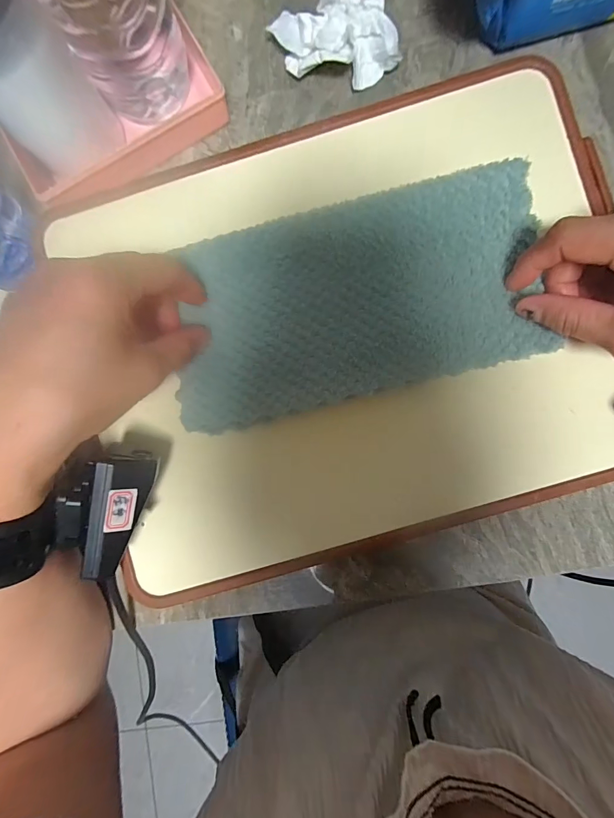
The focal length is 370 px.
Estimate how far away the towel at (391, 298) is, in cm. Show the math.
Opposite edges: (185, 318), (540, 229)
Actual size ≈ 22.0 cm
Size in the image = √((540 − 185)² + (318 − 229)²) = 366 px
Depth = focal length × actual size / size in the image = 370 × 22.0 / 366 = 22.2 cm
